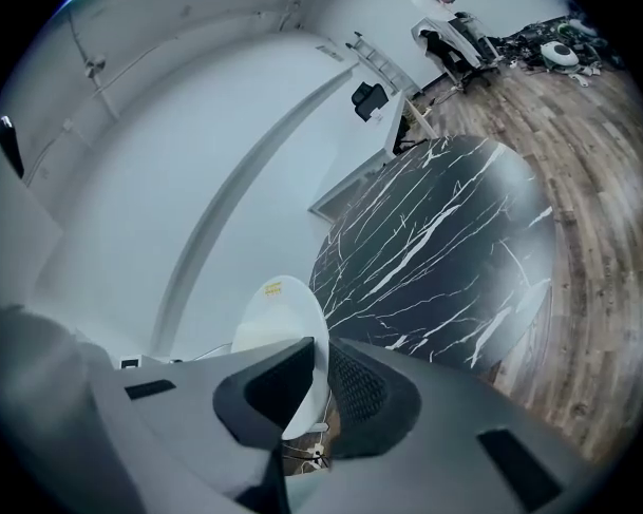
Input: Where in the image can you see any table? If it isn't there, say 'NOT_FOUND'.
Output: (x=438, y=238)
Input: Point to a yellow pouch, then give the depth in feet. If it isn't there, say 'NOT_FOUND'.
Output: NOT_FOUND
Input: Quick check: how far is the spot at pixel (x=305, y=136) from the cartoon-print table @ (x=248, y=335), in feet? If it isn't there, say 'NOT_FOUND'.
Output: NOT_FOUND
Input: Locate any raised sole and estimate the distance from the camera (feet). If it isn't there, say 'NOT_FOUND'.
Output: NOT_FOUND
